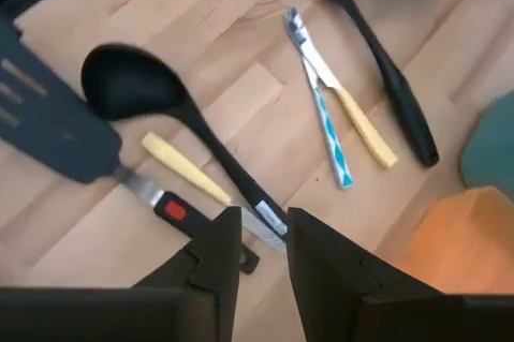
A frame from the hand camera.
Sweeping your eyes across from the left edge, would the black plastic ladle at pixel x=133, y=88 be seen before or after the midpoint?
Before
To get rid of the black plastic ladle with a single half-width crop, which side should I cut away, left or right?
Left
